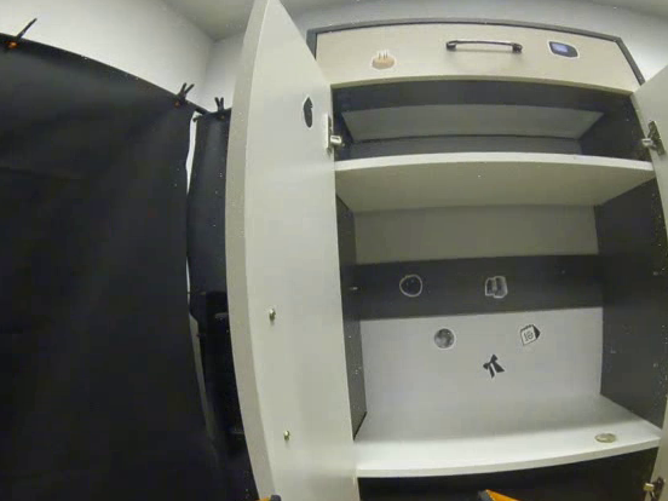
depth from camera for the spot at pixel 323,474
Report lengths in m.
0.285 m.

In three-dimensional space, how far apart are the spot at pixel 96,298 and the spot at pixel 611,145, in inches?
43.5 in.

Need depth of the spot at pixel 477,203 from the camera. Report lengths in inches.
26.4 in.

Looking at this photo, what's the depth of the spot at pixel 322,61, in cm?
53.2 cm.

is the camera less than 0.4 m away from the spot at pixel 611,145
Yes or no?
No.

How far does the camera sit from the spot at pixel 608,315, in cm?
58.0 cm.

